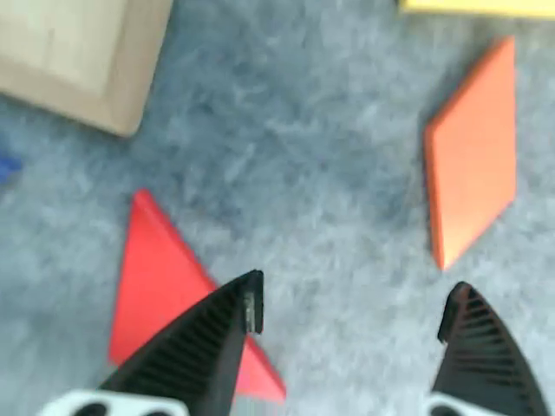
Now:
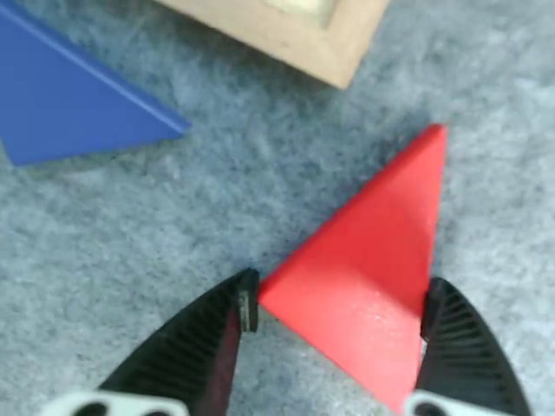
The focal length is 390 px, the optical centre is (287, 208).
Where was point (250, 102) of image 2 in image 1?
[70, 147]
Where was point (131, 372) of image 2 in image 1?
on the gripper
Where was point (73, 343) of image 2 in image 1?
out of view
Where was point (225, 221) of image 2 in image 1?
[64, 241]
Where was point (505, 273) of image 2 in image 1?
[295, 269]
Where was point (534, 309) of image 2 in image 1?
[327, 298]
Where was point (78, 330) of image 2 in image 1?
out of view
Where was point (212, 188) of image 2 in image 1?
[49, 215]
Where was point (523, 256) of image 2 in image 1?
[306, 255]
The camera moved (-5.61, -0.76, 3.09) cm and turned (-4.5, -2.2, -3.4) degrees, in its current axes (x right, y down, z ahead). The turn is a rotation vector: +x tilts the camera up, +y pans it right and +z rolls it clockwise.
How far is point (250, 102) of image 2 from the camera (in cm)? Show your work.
In image 1: (70, 147)
Lens distortion: small
With the camera's turn undone = (70, 147) rotated by (4.5, 2.2, 3.4) degrees = (91, 104)
Disparity in x = 91 − 250 = -159 px
Pixels from centre = 91 − 287 = -196 px
Depth = (focal length × move right − pixels from centre × move ahead) / disparity = (390 × (-5.61) − (-196) × 3.09) / (-159) = (-2187.9 − (-605.64)) / (-159) = -1582.26 / (-159) = 10.0 cm
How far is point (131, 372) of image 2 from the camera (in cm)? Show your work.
In image 1: it moves with the camera, so can't triangulate
Depth ≈ 8.0 cm
